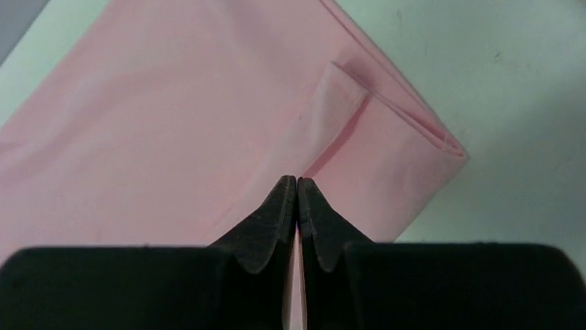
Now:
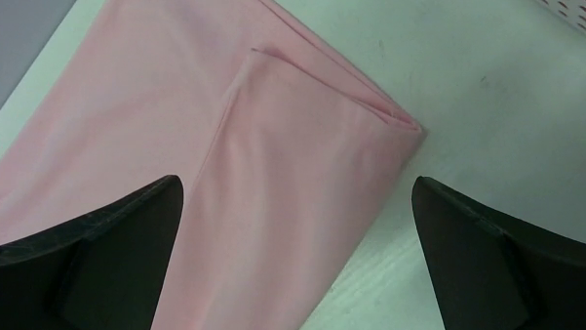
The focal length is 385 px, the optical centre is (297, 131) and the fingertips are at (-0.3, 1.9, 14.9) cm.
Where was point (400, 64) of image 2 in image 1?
[416, 36]
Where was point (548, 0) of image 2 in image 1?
out of view
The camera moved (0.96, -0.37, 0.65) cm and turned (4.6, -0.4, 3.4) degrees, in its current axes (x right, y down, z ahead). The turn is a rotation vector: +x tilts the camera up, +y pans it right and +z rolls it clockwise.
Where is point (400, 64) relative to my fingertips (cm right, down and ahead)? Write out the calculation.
Match in image 1: (416, 36)
Lens distortion: small
With the camera's turn undone = (416, 36) rotated by (-4.6, 0.4, -3.4) degrees = (412, 61)
Shift in x = 412 - 400 = 12 px
Pixels from centre = 412 - 297 = 115 px
Depth = (focal length · move right - pixels from centre · move ahead) / shift = (385 · 0.96 - 115 · 0.65) / 12 = (369.6 - 74.75) / 12 = 294.85 / 12 = 24.6 cm
Right of the camera = (x - centre x) · depth / focal length = (400 - 297) · 24.6 / 385 = 6.6 cm
Down from the camera = (y - centre y) · depth / focal length = (64 - 131) · 24.6 / 385 = -4.3 cm
Offset = (right, down, depth) - fingertips = (6.6, -4.3, 24.6) - (-0.3, 1.9, 14.9) = (6.9, -6.2, 9.7) cm
Between the fingers? no
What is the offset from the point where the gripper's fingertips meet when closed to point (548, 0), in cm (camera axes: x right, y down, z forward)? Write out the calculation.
Match in image 1: out of view, so can't triangulate
Estimated depth ≈ 18.8 cm
Right of the camera ≈ 12.4 cm
Down from the camera ≈ -6.5 cm
Offset = (right, down, depth) - fingertips = (12.4, -6.5, 18.8) - (-0.3, 1.9, 14.9) = (12.7, -8.4, 3.9) cm
Between the fingers? no
